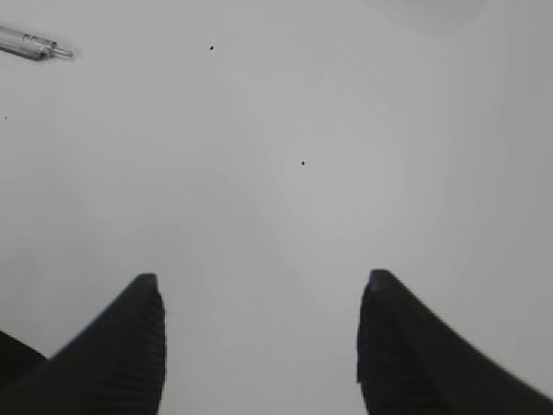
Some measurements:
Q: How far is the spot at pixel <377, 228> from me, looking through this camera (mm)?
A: approximately 403 mm
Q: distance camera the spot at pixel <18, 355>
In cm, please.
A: approximately 36.7 cm
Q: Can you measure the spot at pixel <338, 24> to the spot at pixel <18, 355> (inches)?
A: approximately 12.5 in
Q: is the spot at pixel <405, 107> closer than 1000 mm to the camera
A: yes
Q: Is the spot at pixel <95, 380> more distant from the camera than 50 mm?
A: yes
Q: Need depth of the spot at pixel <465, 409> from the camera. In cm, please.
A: approximately 7.2 cm
